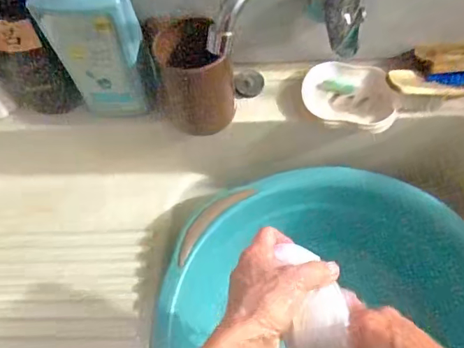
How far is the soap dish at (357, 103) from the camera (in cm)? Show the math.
Edges: (302, 82), (400, 107)
Real size ≈ 12.0 cm
Size in the image = sqrt((400 - 302)^2 + (107 - 82)^2) = 101 px
Focal length ≈ 490 px
Distance = focal length * real size / size in the image = 490 * 12.0 / 101 = 58.2 cm
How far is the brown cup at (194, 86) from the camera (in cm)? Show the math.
Edges: (187, 18), (202, 136)
Real size ≈ 13.5 cm
Size in the image = sqrt((202 - 187)^2 + (136 - 18)^2) = 119 px
Distance = focal length * real size / size in the image = 490 * 13.5 / 119 = 55.6 cm
